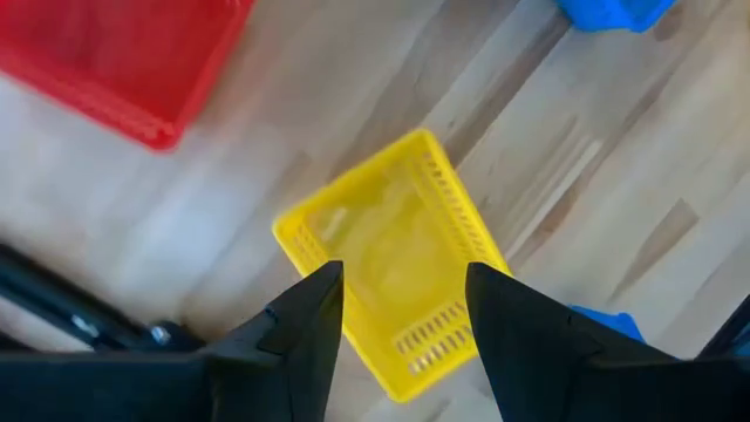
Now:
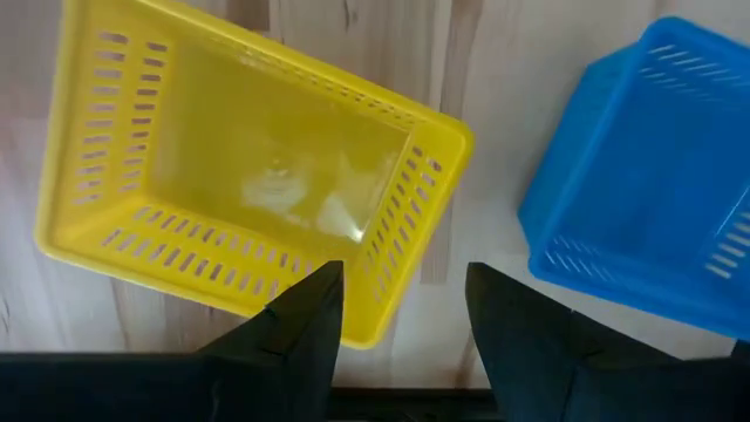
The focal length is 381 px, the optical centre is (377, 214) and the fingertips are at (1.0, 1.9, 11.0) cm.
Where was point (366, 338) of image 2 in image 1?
[402, 393]
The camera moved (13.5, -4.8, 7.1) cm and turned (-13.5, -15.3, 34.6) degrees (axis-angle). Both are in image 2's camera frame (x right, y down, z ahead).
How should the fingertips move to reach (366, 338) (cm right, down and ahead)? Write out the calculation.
Match in image 1: (402, 393)
Lens distortion: small
With the camera's turn undone = (402, 393) rotated by (13.5, 15.3, -34.6) degrees = (572, 232)
Disparity in x = 572 − 366 = 206 px
Pixels from centre = 572 − 377 = 195 px
Depth = (focal length × move right − pixels from centre × move ahead) / disparity = (381 × 13.5 − 195 × 7.1) / 206 = (5143.5 − 1384.5) / 206 = 3759 / 206 = 18.2 cm
Right of the camera = (x − centre x) × depth / focal length = (366 − 377) × 18.2 / 381 = -0.5 cm
Down from the camera = (y − centre y) × depth / focal length = (338 − 214) × 18.2 / 381 = 5.9 cm
Offset = (right, down, depth) − fingertips = (-0.5, 5.9, 18.2) − (1.0, 1.9, 11.0) = (-1.5, 4.0, 7.2) cm
If I closed now, would that point be between the fingertips? no
